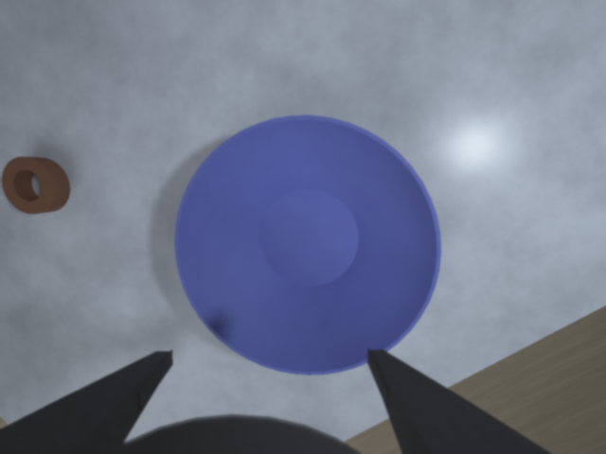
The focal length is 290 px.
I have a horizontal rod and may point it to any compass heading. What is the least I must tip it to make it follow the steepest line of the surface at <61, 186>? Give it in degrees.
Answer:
90°
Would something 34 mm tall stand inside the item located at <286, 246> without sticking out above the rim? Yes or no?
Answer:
yes
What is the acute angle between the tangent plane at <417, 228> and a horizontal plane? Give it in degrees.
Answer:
52°
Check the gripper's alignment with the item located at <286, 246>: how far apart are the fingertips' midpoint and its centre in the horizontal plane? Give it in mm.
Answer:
12 mm
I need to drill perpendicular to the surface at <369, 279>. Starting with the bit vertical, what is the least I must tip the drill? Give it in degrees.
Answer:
44°
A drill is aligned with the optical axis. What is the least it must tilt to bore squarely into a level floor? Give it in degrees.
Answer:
12°
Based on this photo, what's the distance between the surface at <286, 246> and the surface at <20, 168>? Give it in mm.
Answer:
281 mm
